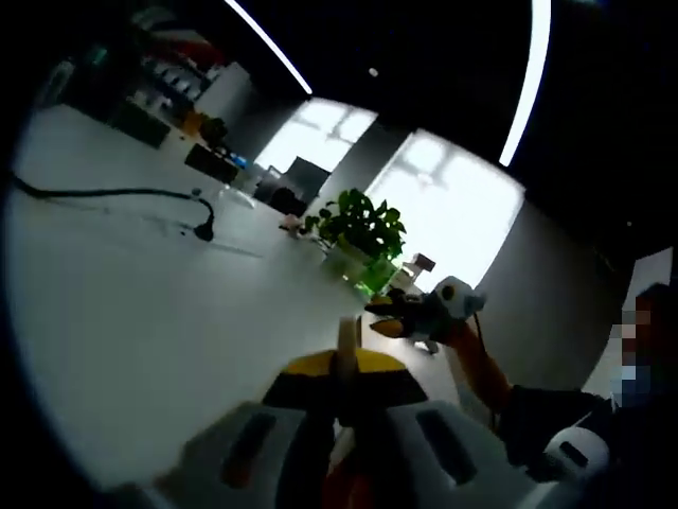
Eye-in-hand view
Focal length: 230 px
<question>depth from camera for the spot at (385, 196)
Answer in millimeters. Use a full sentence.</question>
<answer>The camera sees the spot at (385, 196) at a depth of 2701 mm.</answer>
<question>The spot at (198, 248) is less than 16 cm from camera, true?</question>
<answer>no</answer>
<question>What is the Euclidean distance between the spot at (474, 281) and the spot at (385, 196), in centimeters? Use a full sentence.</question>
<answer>The actual distance between the spot at (474, 281) and the spot at (385, 196) is close to 148 cm.</answer>
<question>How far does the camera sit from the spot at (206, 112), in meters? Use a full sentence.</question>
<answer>In camera coordinates, the spot at (206, 112) has a depth of 3.20 m.</answer>
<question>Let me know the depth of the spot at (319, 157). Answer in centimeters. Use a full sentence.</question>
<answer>The spot at (319, 157) has a depth from the camera of 320 cm.</answer>
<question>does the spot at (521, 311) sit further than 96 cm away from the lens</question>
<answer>yes</answer>
